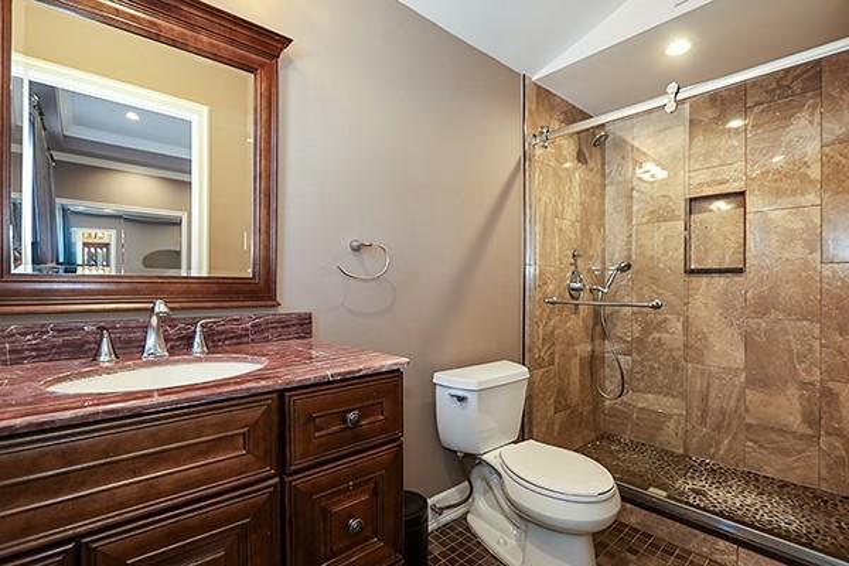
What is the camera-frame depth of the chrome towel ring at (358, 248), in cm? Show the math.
Edge pixels: (336, 266), (390, 266)
Actual size across the view ~ 22.2 cm
Apparent size = 390 - 336 = 54 px
Focal length ~ 430 px
Depth = focal length * actual size / apparent size = 430 * 22.2 / 54 = 176.8 cm
